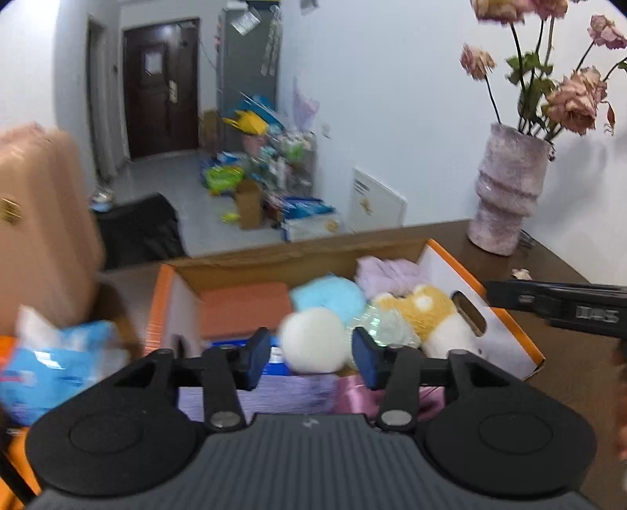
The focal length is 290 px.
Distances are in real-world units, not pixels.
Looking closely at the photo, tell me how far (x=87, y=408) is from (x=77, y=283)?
29.6 centimetres

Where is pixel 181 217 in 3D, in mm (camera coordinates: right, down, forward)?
(-1046, -352, 2163)

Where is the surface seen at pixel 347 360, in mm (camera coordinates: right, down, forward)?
(31, 87, 247)

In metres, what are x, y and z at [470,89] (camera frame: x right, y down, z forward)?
(0.471, -0.512, 0.667)

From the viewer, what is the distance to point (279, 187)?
6.337 ft

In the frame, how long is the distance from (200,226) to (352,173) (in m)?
1.22

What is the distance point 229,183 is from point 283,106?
2.708 feet

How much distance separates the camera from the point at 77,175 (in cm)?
26.0

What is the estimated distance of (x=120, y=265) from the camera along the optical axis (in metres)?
0.86

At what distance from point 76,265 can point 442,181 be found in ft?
3.22

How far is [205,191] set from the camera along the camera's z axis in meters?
2.58

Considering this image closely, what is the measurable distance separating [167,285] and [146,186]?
10.149 ft

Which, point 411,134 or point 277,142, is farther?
point 277,142

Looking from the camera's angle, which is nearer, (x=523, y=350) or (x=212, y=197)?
(x=523, y=350)

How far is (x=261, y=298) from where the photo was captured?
0.31 meters

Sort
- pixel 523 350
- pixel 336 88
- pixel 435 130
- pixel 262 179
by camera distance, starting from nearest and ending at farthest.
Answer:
pixel 523 350
pixel 435 130
pixel 336 88
pixel 262 179

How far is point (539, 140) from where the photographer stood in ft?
1.14

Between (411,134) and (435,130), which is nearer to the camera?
(435,130)

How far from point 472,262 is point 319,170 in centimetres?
149.4

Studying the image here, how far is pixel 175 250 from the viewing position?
0.91 m

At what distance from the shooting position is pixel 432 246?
0.36 m

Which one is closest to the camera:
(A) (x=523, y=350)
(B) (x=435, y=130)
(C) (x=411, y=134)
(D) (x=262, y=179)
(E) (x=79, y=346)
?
(E) (x=79, y=346)

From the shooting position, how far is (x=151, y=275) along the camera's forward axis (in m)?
0.38
